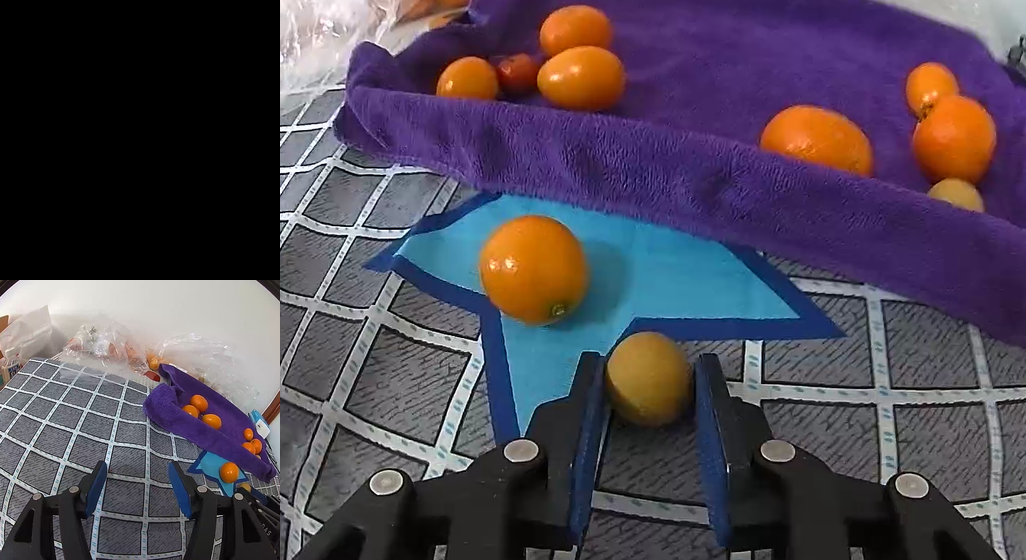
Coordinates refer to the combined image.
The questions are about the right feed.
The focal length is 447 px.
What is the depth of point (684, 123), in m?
0.192
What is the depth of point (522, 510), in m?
0.067
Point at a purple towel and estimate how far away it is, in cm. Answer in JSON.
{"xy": [786, 51], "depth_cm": 24.0}
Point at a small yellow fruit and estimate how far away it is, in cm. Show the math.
Pixel: (648, 376)
Edge pixels: (649, 331), (649, 427)
Size in pixels = 427 - 331 = 96 px
Real size ~ 2.5 cm
Depth = focal length * real size / size in pixels = 447 * 2.5 / 96 = 11.6 cm
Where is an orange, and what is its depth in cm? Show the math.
Pixel: (534, 270)
Edge pixels: (508, 221), (557, 318)
Size in pixels = sqrt((557 - 508)**2 + (318 - 221)**2) = 109 px
Real size ~ 3.2 cm
Depth = focal length * real size / size in pixels = 447 * 3.2 / 109 = 13.1 cm
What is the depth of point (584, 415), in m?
0.091
